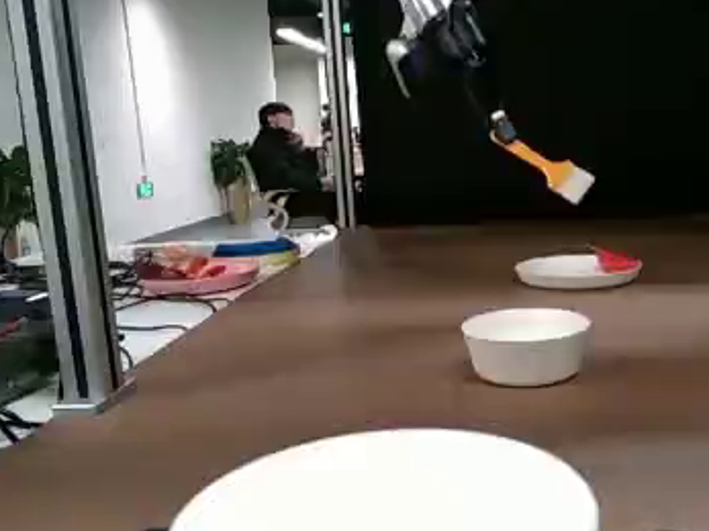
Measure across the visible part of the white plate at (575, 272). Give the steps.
Actual span ≈ 17.7 cm
Opposite edges: (515, 271), (640, 271)
Span in pixels = 640 - 515 = 125 px
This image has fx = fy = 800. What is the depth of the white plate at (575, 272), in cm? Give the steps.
Distance from the camera = focal length · actual span / span in pixels = 800 · 17.7 / 125 = 113.3 cm
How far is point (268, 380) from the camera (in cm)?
75.9
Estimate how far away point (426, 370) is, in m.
0.761
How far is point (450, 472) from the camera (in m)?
0.137
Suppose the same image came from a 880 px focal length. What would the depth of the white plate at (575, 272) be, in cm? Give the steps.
Distance from the camera = focal length · actual span / span in pixels = 880 · 17.7 / 125 = 124.6 cm
